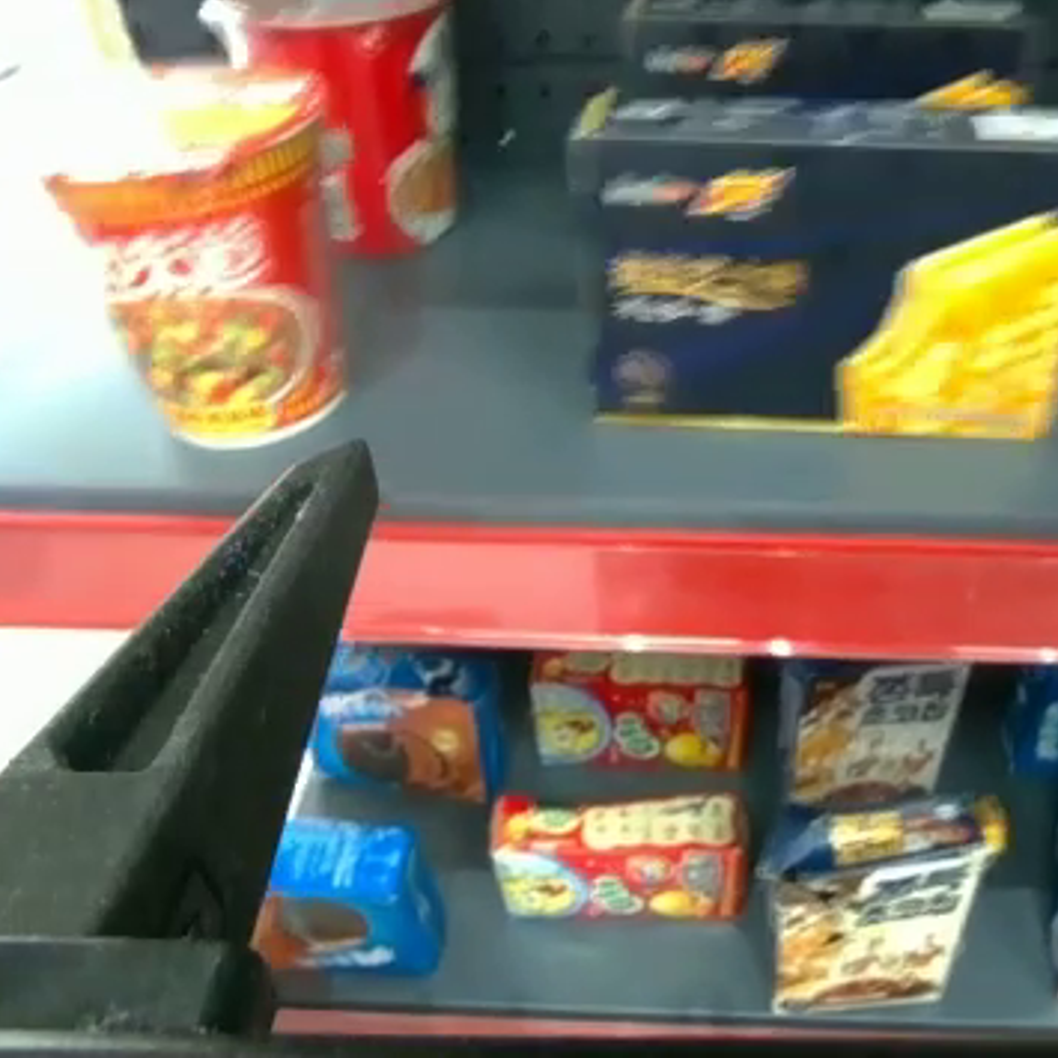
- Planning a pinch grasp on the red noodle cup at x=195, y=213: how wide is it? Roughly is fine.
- 59 millimeters
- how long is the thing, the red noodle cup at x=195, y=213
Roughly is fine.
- 120 millimeters
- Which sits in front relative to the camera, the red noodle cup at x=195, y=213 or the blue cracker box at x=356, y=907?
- The red noodle cup
